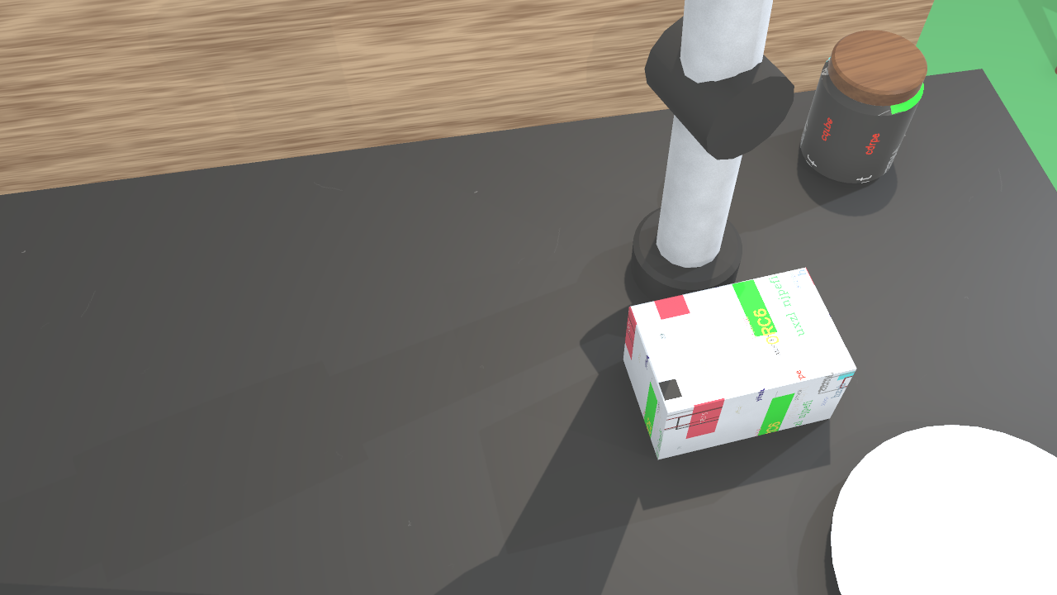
**How far does the camera sit from the spot at pixel (1007,77)?**
65.3 inches

**hey which is further back, the jar seen at (863,106) or the box seen at (735,362)**
The jar

**What depth does the camera see the spot at pixel (821,231) at?**
28.6 inches

**Estimate the true distance between the spot at pixel (765,302) and the box seen at (735,362).**
2.0 inches

